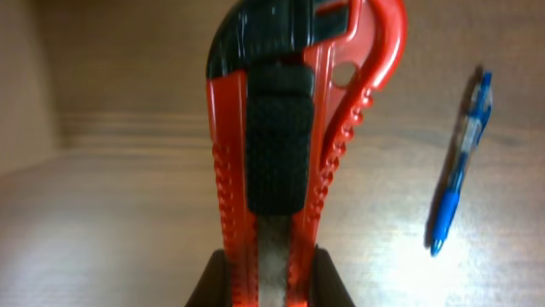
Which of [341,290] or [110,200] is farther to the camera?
[110,200]

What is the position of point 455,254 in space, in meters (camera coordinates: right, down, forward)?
(0.152, 0.083, 0.260)

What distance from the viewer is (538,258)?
257 mm

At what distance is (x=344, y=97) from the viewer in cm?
7.1

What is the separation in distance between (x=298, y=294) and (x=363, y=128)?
17.7 centimetres

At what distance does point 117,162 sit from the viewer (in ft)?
0.84

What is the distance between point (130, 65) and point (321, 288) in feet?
0.75

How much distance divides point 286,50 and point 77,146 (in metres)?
0.25

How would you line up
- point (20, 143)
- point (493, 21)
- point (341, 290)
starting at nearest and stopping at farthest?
point (341, 290) < point (493, 21) < point (20, 143)

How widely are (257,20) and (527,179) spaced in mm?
274

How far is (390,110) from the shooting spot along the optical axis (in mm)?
236

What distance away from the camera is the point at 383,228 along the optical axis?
0.846 feet

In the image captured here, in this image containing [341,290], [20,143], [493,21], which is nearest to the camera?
[341,290]

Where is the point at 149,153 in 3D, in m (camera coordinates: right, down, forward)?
(-0.099, 0.000, 0.253)

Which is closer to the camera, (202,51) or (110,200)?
(202,51)

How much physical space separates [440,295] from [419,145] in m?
0.14

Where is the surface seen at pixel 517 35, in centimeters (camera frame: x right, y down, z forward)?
(17.4, -8.4, 22.0)

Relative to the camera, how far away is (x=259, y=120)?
6.9 centimetres

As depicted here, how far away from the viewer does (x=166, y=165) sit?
254 millimetres

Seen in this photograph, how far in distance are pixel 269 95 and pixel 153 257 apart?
9.96 inches

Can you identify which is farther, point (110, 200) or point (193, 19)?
point (110, 200)

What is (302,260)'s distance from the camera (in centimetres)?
8.2

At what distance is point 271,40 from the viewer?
0.211ft
